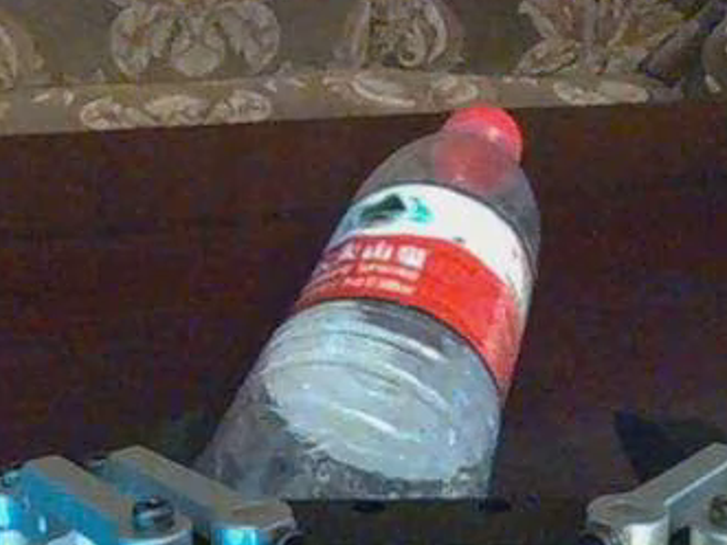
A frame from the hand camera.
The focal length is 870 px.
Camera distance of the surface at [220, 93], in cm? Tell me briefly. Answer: Its depth is about 124 centimetres.
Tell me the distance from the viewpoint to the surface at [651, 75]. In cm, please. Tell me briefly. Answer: The camera is 143 centimetres from the surface at [651, 75].
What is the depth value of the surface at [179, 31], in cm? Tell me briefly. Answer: Approximately 122 centimetres.
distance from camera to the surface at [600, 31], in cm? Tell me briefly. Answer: Depth: 138 centimetres.
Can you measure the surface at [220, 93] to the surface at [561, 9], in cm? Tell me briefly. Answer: Looks like 55 centimetres.
